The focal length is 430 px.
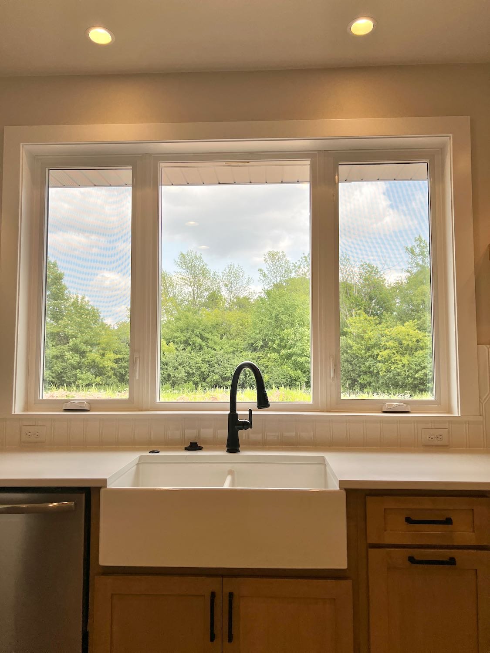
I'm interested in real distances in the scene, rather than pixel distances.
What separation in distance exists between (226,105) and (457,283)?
1407 millimetres

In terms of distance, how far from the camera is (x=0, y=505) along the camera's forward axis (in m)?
1.46

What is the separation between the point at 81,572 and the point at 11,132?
202 centimetres

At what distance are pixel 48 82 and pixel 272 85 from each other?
1.12 m

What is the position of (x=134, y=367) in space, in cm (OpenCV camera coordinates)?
(-56, 21, 218)

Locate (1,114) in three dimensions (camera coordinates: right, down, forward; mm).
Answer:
(-1224, -1069, 2154)

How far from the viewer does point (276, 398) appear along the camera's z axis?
216 centimetres

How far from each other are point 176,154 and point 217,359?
3.61ft

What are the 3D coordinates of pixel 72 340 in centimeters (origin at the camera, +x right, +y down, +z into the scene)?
(-89, 7, 221)

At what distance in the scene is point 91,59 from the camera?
6.67 ft

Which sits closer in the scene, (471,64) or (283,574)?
(283,574)

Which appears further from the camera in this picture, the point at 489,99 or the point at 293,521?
the point at 489,99

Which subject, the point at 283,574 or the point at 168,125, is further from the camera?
the point at 168,125

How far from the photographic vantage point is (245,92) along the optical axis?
2107 mm

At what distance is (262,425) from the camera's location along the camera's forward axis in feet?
6.70

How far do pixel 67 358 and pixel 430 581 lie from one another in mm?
1849

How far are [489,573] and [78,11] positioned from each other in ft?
8.51

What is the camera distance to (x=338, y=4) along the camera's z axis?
5.65 ft

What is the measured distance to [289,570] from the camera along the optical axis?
4.61 ft

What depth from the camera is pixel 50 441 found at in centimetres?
205

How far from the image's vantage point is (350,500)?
4.75 feet
